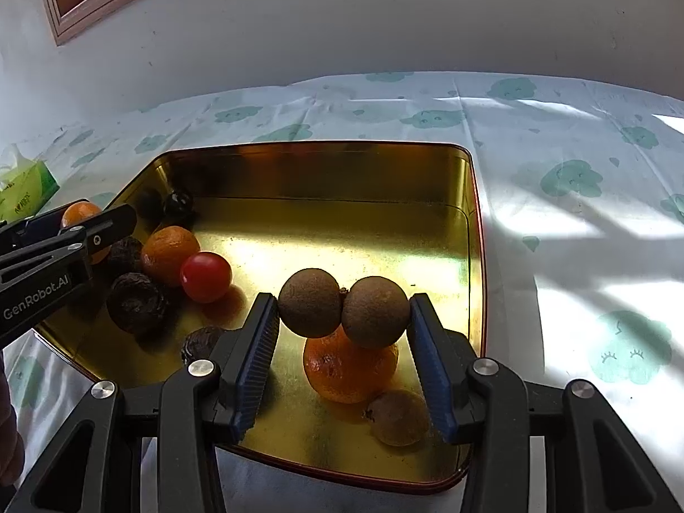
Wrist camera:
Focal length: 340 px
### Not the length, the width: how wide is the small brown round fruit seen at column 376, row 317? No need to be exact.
about 22mm

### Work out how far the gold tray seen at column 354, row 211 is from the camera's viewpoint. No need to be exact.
about 232mm

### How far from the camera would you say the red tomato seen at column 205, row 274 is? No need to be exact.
about 178mm

